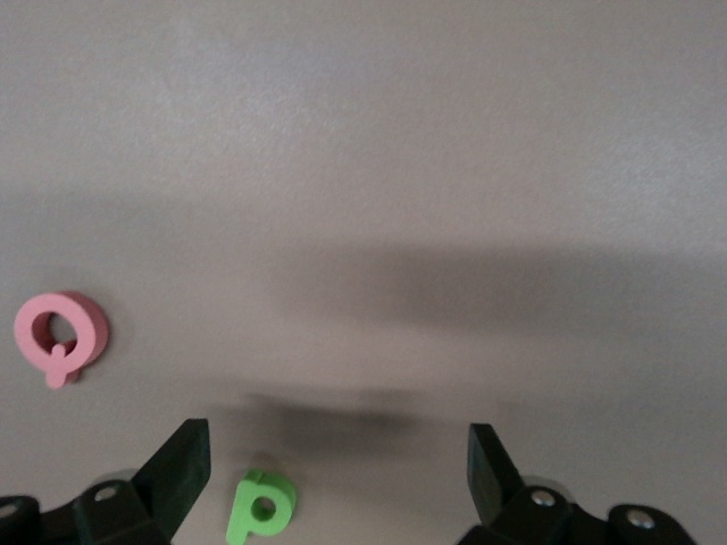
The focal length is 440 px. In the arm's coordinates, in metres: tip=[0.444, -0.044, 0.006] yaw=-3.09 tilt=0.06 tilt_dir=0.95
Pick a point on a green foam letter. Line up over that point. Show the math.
Green foam letter: pixel (264, 505)
Going straight down, the gripper lands at: (343, 423)
Error right in the picture: about -0.035 m
Error up in the picture: about -0.039 m
Picture right, in the arm's axes = (cos(yaw), sin(yaw)) = (cos(-3.09), sin(-3.09)) = (-0.999, -0.052)
Picture up, in the arm's axes = (-sin(yaw), cos(yaw)) = (0.052, -0.999)
Move = error right * picture right + error up * picture up = -0.035 * (-0.999, -0.052) + (-0.039) * (0.052, -0.999) = (0.033, 0.041) m
Target = tip + move = (0.444, -0.044) + (0.033, 0.041) = (0.477, -0.003) m
Length of the move = sqrt(0.033^2 + 0.041^2) = 0.053 m
Lined up before moving (within 0.02 m)? 0.053 >= 0.02, so no
